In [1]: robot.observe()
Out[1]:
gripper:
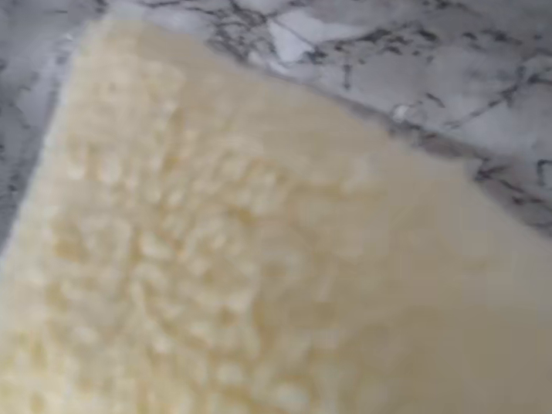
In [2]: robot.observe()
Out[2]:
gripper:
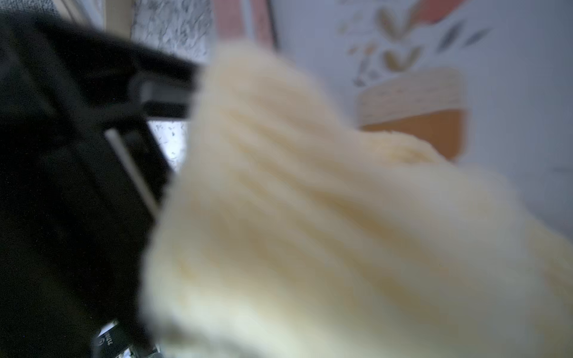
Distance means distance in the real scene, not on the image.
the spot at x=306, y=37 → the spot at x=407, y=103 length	4.9 cm
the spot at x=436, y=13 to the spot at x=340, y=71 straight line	3.1 cm
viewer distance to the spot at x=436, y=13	6.0 cm
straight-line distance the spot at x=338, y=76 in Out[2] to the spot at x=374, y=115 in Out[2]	2.1 cm
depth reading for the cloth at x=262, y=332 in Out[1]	5.0 cm
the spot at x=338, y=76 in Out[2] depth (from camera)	8.2 cm
